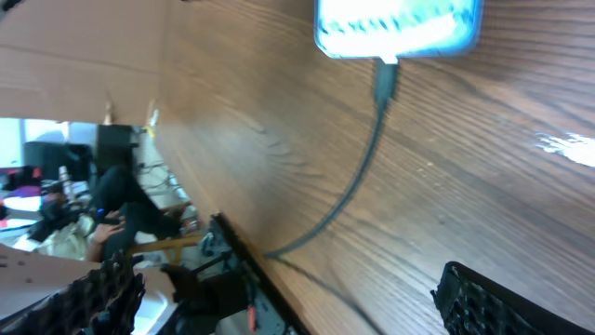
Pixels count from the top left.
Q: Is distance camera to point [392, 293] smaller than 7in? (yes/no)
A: no
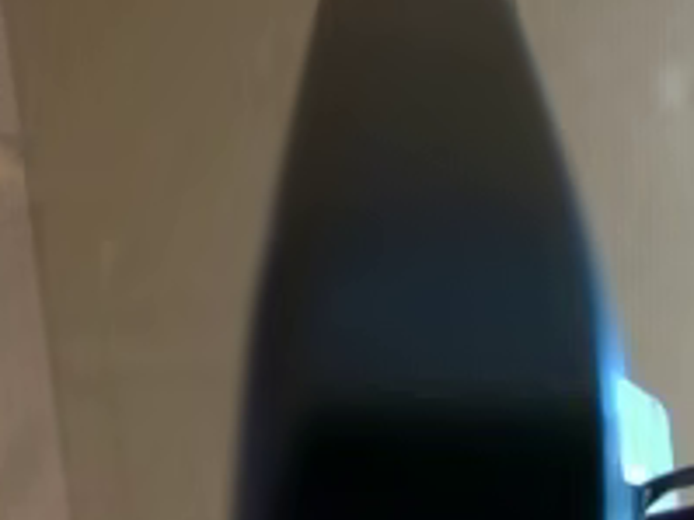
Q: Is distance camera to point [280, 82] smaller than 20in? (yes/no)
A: no
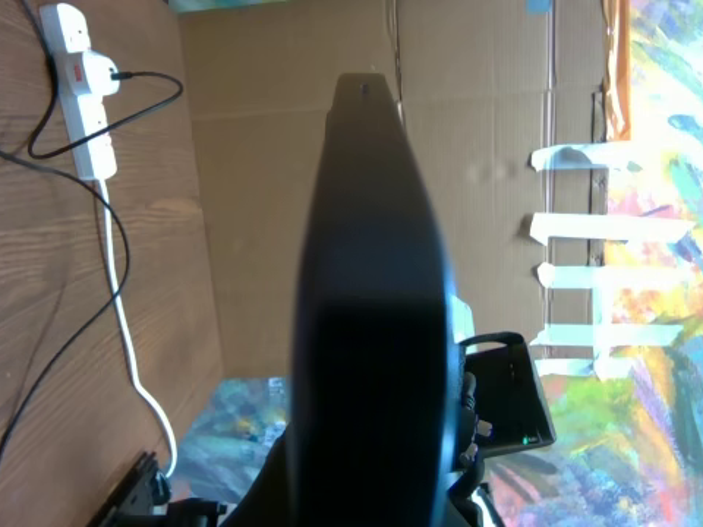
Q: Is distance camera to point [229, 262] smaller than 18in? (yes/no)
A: no
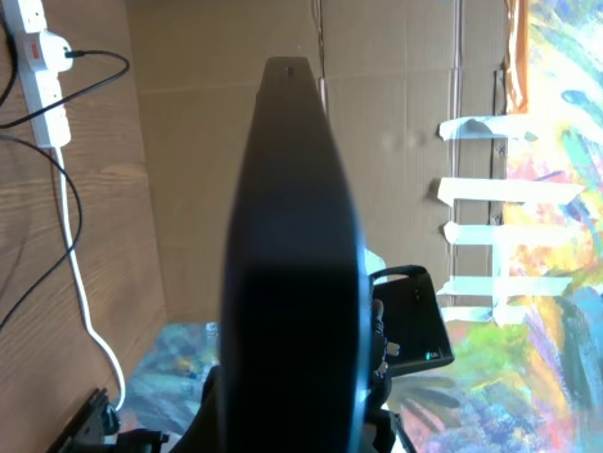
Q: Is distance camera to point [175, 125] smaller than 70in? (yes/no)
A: yes
